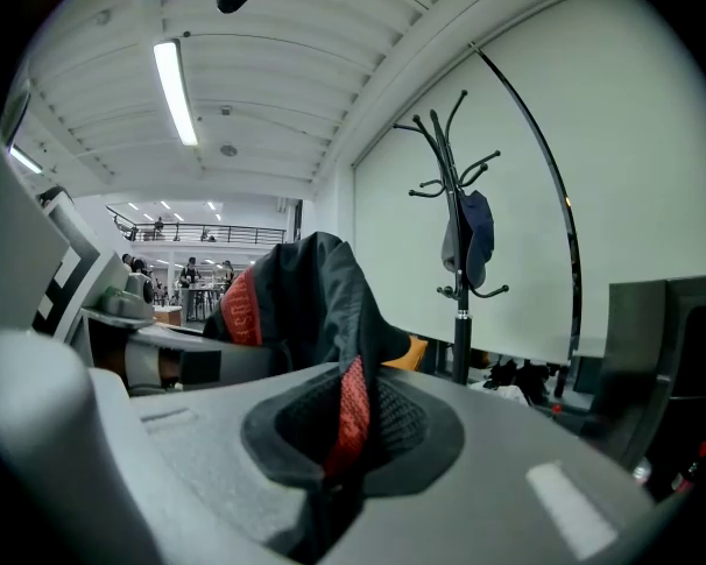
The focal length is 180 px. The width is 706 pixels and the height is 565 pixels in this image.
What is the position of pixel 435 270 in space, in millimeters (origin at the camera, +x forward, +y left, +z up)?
(983, -487, 67)

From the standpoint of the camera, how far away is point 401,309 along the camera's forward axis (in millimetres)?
1250

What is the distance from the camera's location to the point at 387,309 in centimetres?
139.7

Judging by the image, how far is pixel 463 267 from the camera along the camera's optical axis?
0.44 metres

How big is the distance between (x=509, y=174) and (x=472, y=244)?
0.59 metres

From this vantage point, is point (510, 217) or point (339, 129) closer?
point (510, 217)

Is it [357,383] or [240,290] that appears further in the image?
[240,290]

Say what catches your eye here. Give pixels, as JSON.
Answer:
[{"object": "ceiling", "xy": [252, 83]}]

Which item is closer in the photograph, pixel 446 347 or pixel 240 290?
pixel 240 290

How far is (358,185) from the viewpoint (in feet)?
6.19

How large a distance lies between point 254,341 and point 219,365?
39mm

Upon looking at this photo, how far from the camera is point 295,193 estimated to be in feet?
9.03

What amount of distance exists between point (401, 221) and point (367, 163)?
979 mm

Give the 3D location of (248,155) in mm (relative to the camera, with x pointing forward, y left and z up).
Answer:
(1940, 1484, 1774)

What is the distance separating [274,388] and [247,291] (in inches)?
3.42

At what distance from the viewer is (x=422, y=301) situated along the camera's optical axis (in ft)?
3.51

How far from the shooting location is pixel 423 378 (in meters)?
0.09

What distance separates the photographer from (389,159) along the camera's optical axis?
1352 mm
